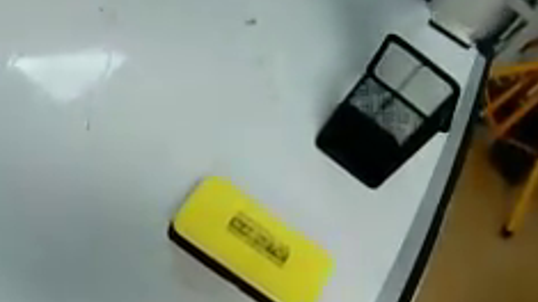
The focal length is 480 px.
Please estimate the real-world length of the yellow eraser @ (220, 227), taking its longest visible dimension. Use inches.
Approximately 4.2 in.
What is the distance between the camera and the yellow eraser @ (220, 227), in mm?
Approximately 318 mm.
